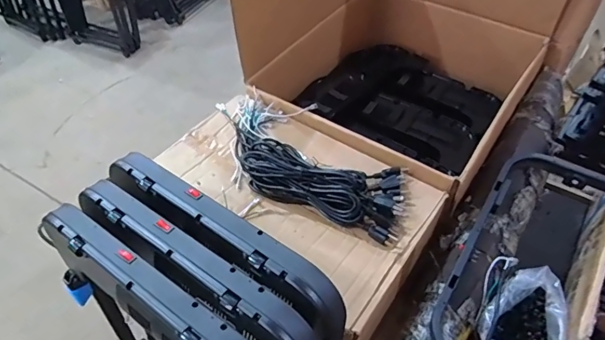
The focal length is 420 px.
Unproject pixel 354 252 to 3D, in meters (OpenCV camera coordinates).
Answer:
(0.094, 0.147, 0.734)

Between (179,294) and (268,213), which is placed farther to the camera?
(268,213)

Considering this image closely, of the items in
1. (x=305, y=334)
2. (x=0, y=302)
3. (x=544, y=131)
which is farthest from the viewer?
(x=0, y=302)

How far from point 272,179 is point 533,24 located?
2.715 feet

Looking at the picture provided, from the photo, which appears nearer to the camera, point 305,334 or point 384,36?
point 305,334

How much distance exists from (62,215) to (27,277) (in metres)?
1.464

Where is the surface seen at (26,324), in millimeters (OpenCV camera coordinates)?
(-1079, 608, 1612)

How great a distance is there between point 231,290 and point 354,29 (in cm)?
104.3

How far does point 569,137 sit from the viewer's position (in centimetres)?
171.7

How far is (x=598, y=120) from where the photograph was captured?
158.7 cm

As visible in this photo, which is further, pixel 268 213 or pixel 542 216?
pixel 542 216

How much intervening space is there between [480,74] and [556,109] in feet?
0.962

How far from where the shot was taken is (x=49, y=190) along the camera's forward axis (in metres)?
2.095

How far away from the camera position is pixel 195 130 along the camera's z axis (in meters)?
0.938

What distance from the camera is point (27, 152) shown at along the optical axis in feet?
7.557

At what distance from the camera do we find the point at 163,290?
1.772ft

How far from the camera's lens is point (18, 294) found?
1727 mm

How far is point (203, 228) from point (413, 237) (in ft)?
1.198

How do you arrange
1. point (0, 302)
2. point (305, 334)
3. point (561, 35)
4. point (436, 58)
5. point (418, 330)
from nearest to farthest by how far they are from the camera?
point (305, 334), point (418, 330), point (561, 35), point (436, 58), point (0, 302)

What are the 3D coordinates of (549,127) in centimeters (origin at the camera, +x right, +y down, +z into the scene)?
(57.1, -9.7, 96.2)

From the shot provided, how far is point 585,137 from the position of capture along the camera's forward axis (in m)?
1.656

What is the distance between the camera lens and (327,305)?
0.534m

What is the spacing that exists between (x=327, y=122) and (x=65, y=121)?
2.111 metres
